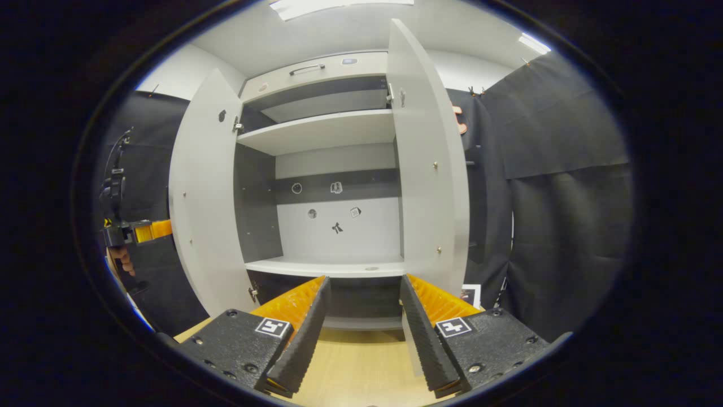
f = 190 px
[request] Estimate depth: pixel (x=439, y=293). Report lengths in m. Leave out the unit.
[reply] 0.107
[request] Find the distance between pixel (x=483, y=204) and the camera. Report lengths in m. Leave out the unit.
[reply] 0.849
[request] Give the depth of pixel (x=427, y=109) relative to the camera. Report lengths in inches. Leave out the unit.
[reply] 6.3
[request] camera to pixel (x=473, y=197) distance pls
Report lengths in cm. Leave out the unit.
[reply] 85.8
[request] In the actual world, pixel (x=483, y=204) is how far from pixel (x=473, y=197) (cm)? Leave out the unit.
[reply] 7.7
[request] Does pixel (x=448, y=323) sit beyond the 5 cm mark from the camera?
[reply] yes
